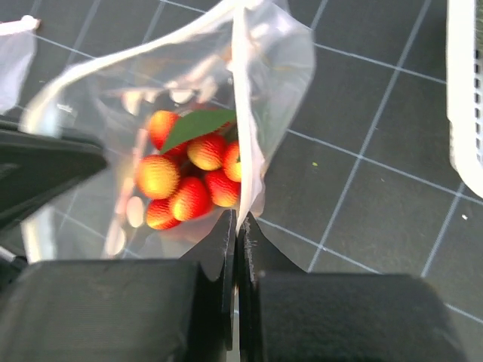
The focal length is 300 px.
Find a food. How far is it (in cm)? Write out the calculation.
Pixel: (207, 148)
Edge pixels: (188, 146), (223, 154)
Size in the image = sqrt((223 - 188)**2 + (154 - 146)**2) = 36 px
True size ~ 3.2 cm
Depth = focal length * true size / size in the image = 300 * 3.2 / 36 = 26.7 cm
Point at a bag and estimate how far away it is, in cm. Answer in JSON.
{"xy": [17, 39], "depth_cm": 44.3}
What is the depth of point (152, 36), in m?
0.396
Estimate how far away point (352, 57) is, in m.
0.337
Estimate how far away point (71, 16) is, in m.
0.431
